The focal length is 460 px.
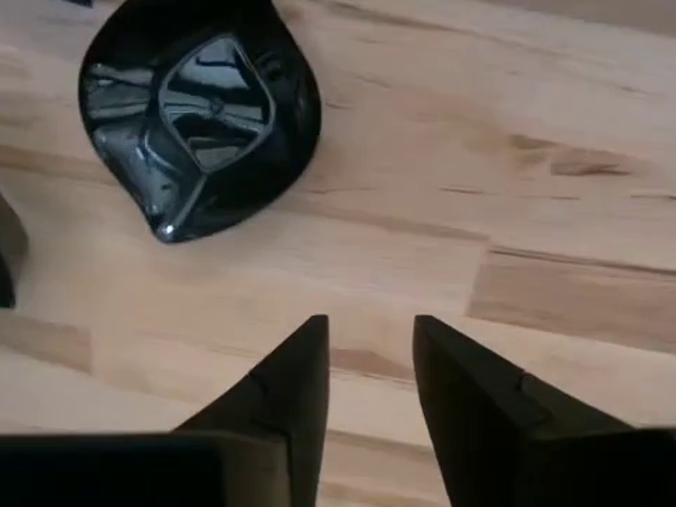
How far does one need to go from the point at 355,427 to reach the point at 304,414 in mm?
205

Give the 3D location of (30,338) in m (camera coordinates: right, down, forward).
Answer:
(-0.172, 0.048, 0.253)

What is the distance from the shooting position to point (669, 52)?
17.1cm

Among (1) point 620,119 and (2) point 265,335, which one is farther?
(2) point 265,335

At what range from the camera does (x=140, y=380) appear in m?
0.259

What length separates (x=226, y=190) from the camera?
0.177 metres

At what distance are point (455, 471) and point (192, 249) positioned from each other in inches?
6.82

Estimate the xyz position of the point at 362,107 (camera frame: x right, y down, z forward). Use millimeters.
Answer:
(10, -60, 188)

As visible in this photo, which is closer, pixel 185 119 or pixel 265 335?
pixel 185 119

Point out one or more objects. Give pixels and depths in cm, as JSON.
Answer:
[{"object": "glossy wavy plate", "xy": [202, 113], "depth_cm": 16.6}, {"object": "worktop", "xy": [607, 185], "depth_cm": 19.3}]

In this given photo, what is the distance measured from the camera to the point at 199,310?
23.6cm

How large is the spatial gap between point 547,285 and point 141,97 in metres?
0.191

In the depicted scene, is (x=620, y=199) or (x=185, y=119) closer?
(x=185, y=119)

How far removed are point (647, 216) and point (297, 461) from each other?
0.198m

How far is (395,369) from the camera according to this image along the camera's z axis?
0.788ft

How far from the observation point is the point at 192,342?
0.802ft

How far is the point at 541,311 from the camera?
22.0 cm

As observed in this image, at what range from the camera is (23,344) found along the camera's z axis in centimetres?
25.5
